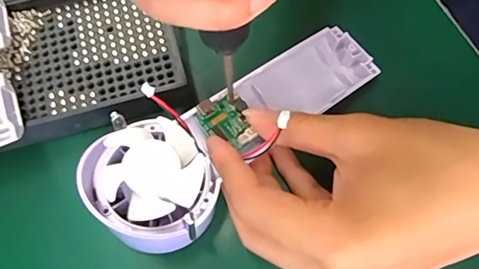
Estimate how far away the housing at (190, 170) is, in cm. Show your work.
Opposite edges: (111, 232), (338, 27)
Physical size ≈ 16.6 cm
Size in pixels = √((338 - 111)² + (232 - 27)²) = 306 px
Focal length ≈ 430 px
Depth = focal length · physical size / size in pixels = 430 · 16.6 / 306 = 23.3 cm
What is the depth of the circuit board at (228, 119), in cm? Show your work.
Opposite edges: (208, 99), (246, 149)
Physical size ≈ 3.4 cm
Size in pixels = √((246 - 208)² + (149 - 99)²) = 63 px
Depth = focal length · physical size / size in pixels = 430 · 3.4 / 63 = 23.2 cm
